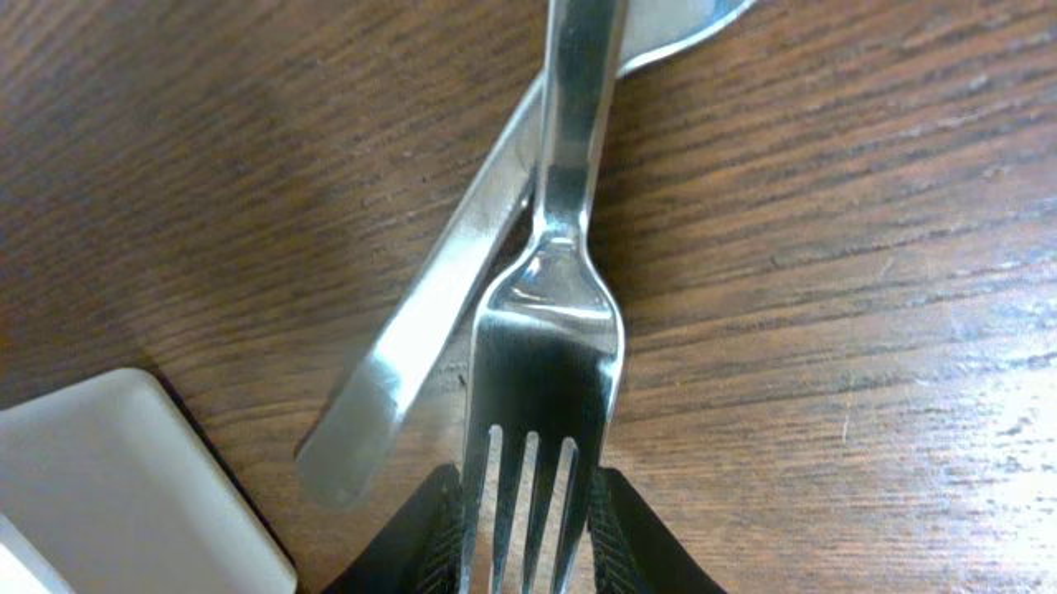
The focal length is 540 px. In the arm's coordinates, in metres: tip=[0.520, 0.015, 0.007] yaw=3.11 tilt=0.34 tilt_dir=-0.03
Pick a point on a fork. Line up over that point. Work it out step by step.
Fork: at (549, 327)
Spot straight below the gripper: (530, 476)
Gap right in the image: about 0.003 m
Gap up in the image: about 0.031 m
Image right, in the arm's axes = (cos(yaw), sin(yaw)) = (cos(3.11), sin(3.11)) = (-1.000, 0.032)
Image up, in the arm's axes = (-sin(yaw), cos(yaw)) = (-0.032, -1.000)
Move = gap right * image right + gap up * image up = 0.003 * (-1.000, 0.032) + 0.031 * (-0.032, -1.000) = (-0.004, -0.031) m
Goal = tip + move = (0.520, 0.015) + (-0.004, -0.031) = (0.516, -0.016) m
Length of the move = sqrt((-0.004)^2 + (-0.031)^2) = 0.031 m
Lined up to begin with (within 0.02 m)? 0.031 >= 0.02, so no
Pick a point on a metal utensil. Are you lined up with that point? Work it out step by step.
Metal utensil: at (342, 452)
Spot straight below the gripper: (530, 476)
Gap right in the image: about -0.050 m
Gap up in the image: about -0.018 m (measured parallel to the ground, though from here the point appears above the landing spot)
Image right, in the arm's axes = (cos(yaw), sin(yaw)) = (cos(3.11), sin(3.11)) = (-1.000, 0.032)
Image up, in the arm's axes = (-sin(yaw), cos(yaw)) = (-0.032, -1.000)
Move = gap right * image right + gap up * image up = -0.050 * (-1.000, 0.032) + (-0.018) * (-0.032, -1.000) = (0.051, 0.016) m
Goal = tip + move = (0.520, 0.015) + (0.051, 0.016) = (0.571, 0.031) m
Length of the move = sqrt(0.051^2 + 0.016^2) = 0.053 m
Lined up (within 0.02 m)? 0.053 >= 0.02, so no
